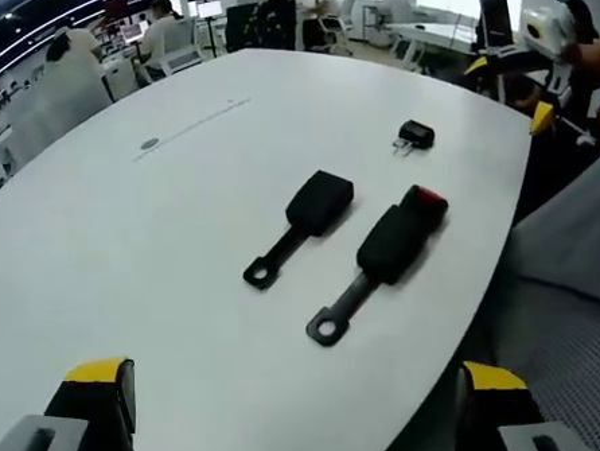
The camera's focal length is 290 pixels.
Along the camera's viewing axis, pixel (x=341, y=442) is 6.7 in out.
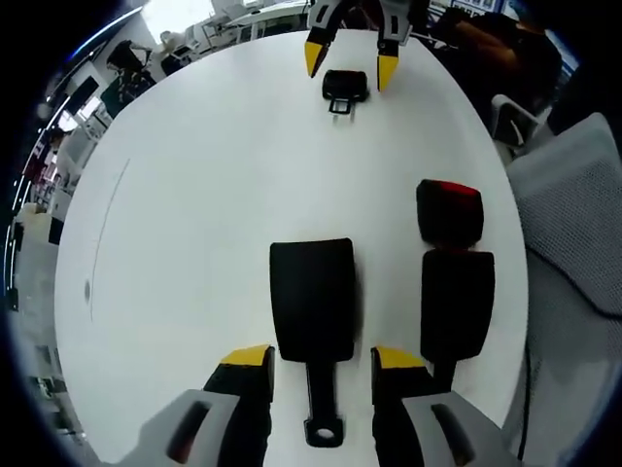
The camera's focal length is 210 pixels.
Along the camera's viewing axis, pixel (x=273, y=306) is 4.8 in out.
